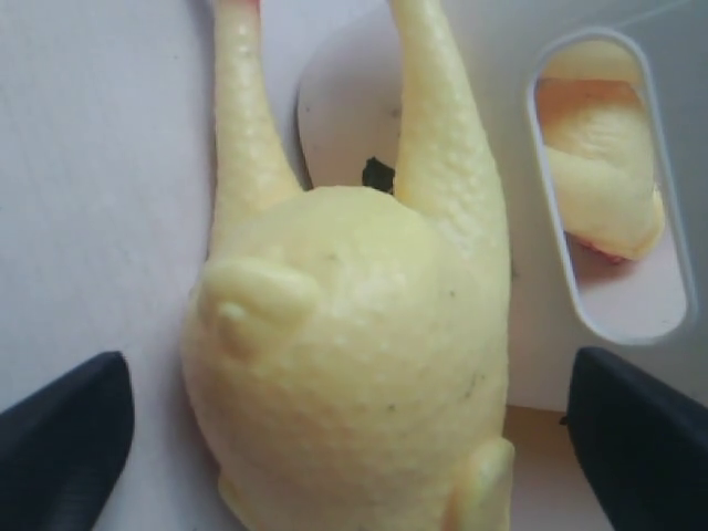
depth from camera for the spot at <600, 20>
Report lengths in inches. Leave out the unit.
5

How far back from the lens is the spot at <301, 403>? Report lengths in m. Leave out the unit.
0.11

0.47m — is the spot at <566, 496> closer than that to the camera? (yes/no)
Yes

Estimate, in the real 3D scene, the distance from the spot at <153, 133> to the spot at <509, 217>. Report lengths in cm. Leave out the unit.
11

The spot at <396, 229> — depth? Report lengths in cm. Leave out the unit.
13

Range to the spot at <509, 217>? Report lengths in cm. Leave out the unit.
15

